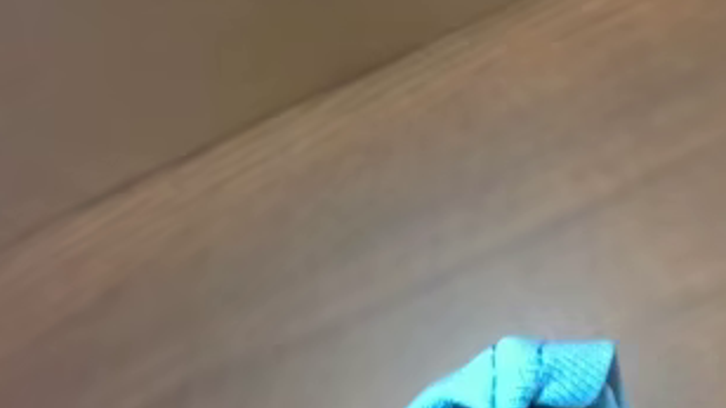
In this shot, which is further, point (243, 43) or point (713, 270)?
point (243, 43)

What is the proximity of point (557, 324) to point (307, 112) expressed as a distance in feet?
0.810

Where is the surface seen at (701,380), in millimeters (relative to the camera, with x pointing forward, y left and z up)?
(441, -204, -108)

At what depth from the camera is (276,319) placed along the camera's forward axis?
1.753 ft

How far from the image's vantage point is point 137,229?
59.1 centimetres

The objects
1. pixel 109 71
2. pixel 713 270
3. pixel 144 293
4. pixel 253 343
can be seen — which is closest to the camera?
pixel 713 270

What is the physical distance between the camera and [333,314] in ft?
1.721

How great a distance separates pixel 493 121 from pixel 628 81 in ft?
0.335

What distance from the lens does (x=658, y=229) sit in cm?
48.2

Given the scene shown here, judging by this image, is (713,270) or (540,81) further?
(540,81)

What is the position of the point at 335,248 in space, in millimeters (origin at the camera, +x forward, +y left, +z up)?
(542, 16, -30)

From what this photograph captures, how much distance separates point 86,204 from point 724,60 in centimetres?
47.8

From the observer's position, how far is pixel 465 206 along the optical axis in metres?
0.527

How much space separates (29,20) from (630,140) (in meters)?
0.372

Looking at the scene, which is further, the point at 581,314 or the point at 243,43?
the point at 243,43

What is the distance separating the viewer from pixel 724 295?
455 mm

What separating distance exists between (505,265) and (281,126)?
0.204m

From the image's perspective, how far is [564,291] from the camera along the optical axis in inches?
19.10

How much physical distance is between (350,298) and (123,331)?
0.158 meters

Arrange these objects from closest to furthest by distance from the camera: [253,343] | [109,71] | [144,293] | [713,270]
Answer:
[713,270], [109,71], [253,343], [144,293]

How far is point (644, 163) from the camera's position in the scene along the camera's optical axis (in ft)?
1.645

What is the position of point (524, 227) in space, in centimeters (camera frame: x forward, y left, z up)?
(51.0, -11.0, -1.6)

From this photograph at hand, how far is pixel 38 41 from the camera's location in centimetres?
45.5
